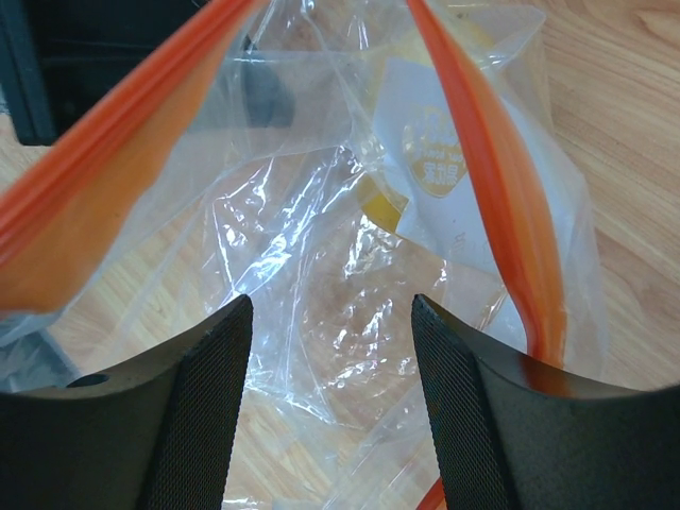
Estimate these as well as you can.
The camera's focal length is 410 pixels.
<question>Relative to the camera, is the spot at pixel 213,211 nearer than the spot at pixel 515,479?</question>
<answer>no</answer>
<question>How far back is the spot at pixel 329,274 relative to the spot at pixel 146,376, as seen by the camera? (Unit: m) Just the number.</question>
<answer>0.147</answer>
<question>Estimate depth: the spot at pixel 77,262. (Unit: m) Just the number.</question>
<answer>0.110</answer>
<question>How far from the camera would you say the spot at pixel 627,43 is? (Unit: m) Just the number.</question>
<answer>0.181</answer>
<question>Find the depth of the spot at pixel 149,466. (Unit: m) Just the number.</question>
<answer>0.068</answer>
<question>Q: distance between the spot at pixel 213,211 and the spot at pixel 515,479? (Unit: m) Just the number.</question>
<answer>0.220</answer>
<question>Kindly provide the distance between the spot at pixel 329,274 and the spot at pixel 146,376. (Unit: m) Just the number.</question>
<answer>0.152</answer>
